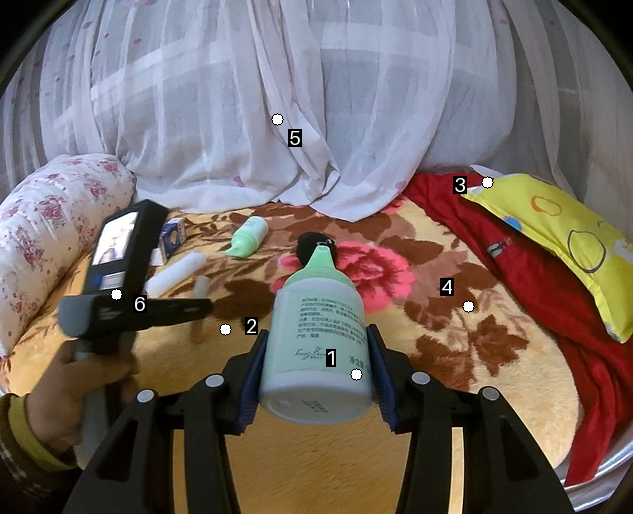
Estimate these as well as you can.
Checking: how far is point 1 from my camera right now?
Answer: The distance from the camera to point 1 is 3.3 inches.
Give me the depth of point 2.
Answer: The camera is separated from point 2 by 11.1 inches.
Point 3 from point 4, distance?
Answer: Point 3 and point 4 are 11.0 inches apart.
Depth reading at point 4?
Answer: The camera depth at point 4 is 11.0 inches.
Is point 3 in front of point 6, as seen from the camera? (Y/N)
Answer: N
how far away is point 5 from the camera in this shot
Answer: From the viewpoint of this photo, point 5 is 16.9 inches away.
